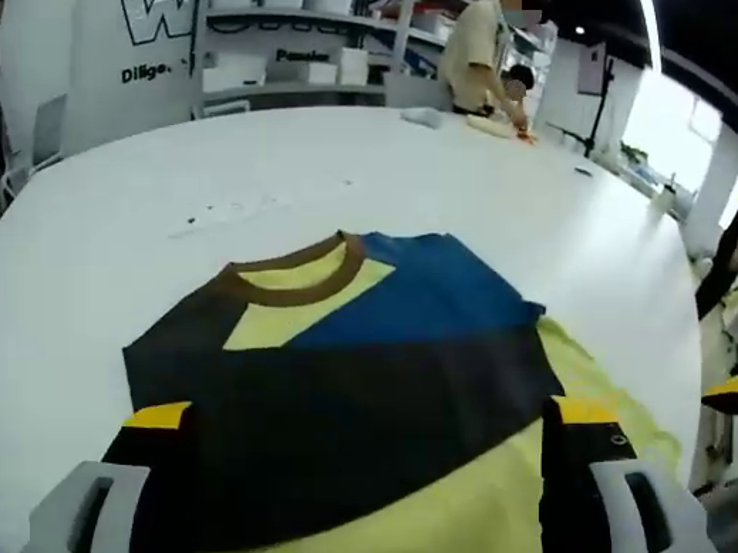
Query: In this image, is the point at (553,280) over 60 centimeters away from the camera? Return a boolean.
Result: false
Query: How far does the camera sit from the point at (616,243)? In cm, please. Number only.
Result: 38.2
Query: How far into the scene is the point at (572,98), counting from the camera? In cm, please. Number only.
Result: 107.9
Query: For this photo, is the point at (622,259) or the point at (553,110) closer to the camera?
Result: point at (622,259)
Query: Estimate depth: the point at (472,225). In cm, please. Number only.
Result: 40.5
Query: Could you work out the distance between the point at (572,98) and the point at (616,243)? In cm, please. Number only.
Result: 126.3
